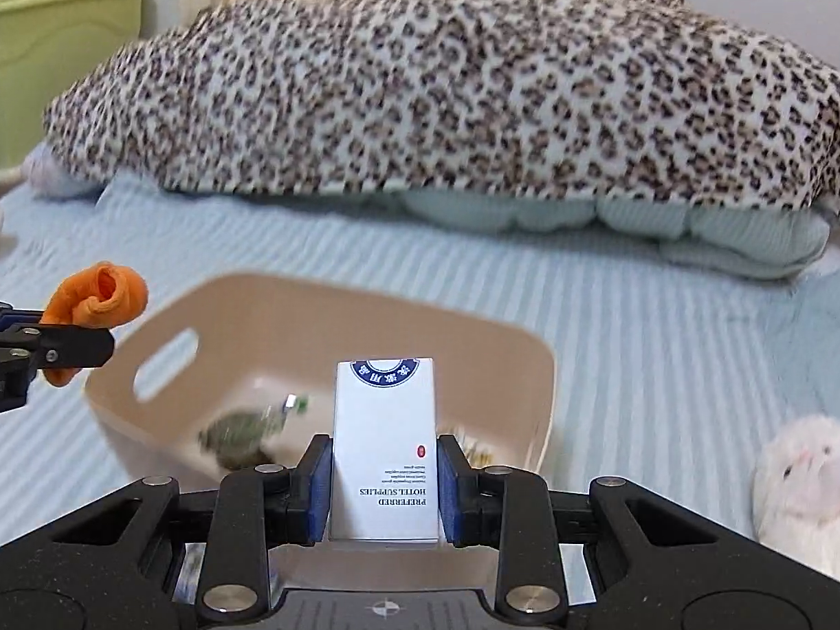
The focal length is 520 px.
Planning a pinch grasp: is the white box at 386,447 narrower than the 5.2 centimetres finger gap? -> Yes.
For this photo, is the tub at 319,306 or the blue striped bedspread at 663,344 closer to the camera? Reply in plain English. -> Depth-wise, of the tub at 319,306 and the blue striped bedspread at 663,344, the nearer is the tub.
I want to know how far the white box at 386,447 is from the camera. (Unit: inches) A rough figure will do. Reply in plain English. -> In camera coordinates, the white box at 386,447 has a depth of 5 inches.
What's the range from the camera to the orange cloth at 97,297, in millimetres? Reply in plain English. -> Looking through the camera, the orange cloth at 97,297 is about 189 millimetres away.
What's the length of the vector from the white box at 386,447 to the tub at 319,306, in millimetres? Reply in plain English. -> The straight-line distance between the white box at 386,447 and the tub at 319,306 is 307 millimetres.
